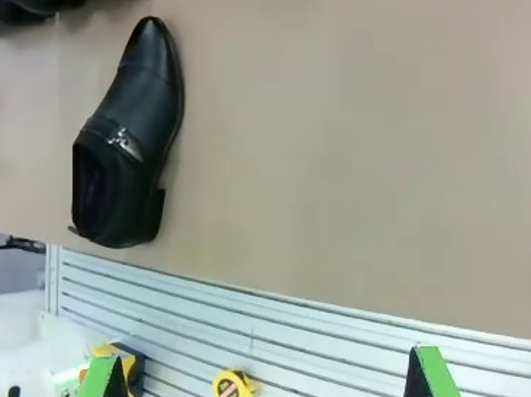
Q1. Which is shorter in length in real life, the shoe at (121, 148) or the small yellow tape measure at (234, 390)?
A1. the small yellow tape measure

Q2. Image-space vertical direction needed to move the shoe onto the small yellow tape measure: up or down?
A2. down

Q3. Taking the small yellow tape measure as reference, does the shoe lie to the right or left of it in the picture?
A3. left

